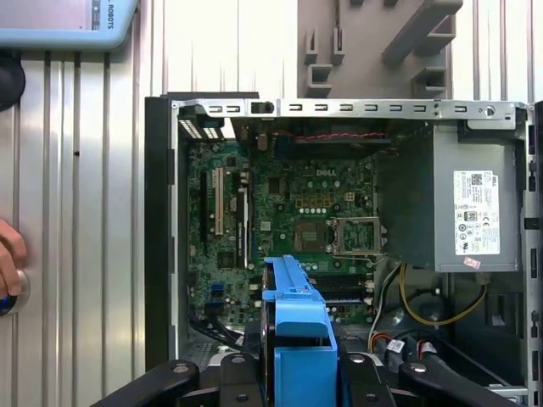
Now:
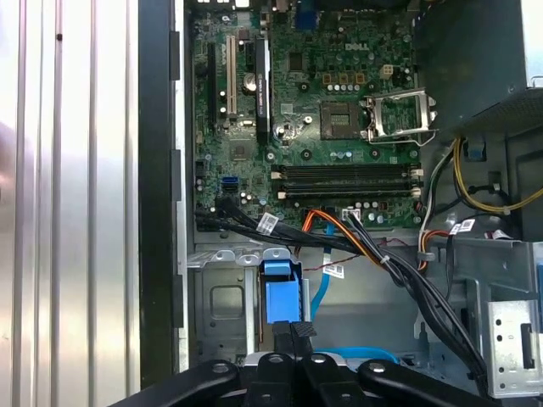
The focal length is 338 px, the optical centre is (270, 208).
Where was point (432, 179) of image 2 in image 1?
[383, 286]
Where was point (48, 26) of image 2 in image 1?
[67, 143]
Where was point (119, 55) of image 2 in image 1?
[126, 172]
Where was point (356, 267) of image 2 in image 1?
hidden
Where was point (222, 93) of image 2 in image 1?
[212, 216]
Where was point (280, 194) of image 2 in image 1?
[257, 303]
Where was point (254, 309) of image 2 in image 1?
out of view
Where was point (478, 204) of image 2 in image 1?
[415, 317]
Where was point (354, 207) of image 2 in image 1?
hidden
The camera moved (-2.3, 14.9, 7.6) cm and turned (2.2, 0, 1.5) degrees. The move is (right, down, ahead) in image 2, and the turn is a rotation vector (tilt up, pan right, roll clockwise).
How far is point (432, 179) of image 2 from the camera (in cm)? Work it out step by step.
Same point in image 1: (383, 286)
Lens distortion: small
Corrected for the turn = (383, 286) rotated by (-2.2, 0, -1.5) degrees = (386, 297)
Disparity in y = 297 − 179 = 118 px
Pixels from centre = 297 − 208 = 89 px
Depth = (focal length × move down − pixels from centre × move ahead) / disparity = (338 × 14.9 − 89 × 7.6) / 118 = (5036.2 − 676.4) / 118 = 4359.8 / 118 = 36.9 cm
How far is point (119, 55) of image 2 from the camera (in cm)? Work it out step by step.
Same point in image 1: (126, 172)
Lens distortion: small
Corrected for the turn = (126, 172) rotated by (-2.2, 0, -1.5) degrees = (126, 189)
Disparity in y = 189 − 55 = 134 px
Pixels from centre = 189 − 208 = -19 px
Depth = (focal length × move down − pixels from centre × move ahead) / disparity = (338 × 14.9 − (-19) × 7.6) / 134 = (5036.2 − (-144.4)) / 134 = 5180.6 / 134 = 38.7 cm
